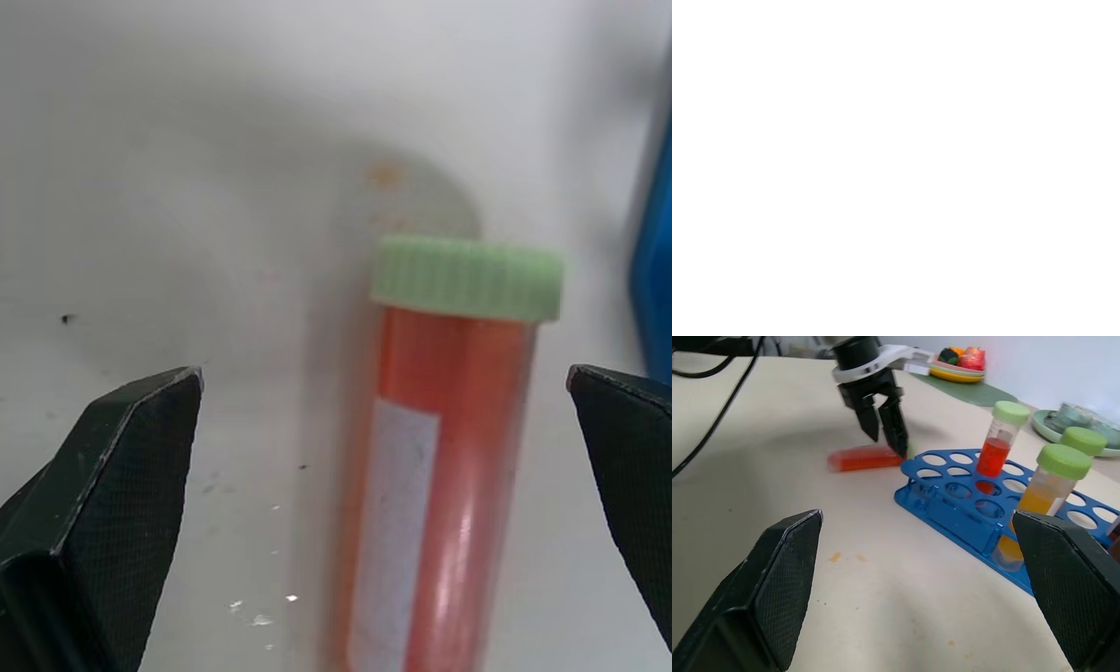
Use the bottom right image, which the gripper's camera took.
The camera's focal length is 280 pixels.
The estimated depth of the blue rack at pixel [951, 504] from the camera is 0.257m.
The actual distance between the blue rack at pixel [951, 504] and the spot at [813, 527] is close to 0.184m.
The depth of the spot at [1033, 416] minus the depth of the spot at [893, 623] comes out to 0.373m.
The spot at [881, 471] appears at a camera distance of 0.355m.
The spot at [990, 583] sits 0.243m from the camera.
In camera coordinates, the spot at [929, 587] has a depth of 0.231m.
The z-distance from the camera to the spot at [886, 438] is 0.337m.
Seen from the camera, the spot at [813, 527] lies at a depth of 0.091m.
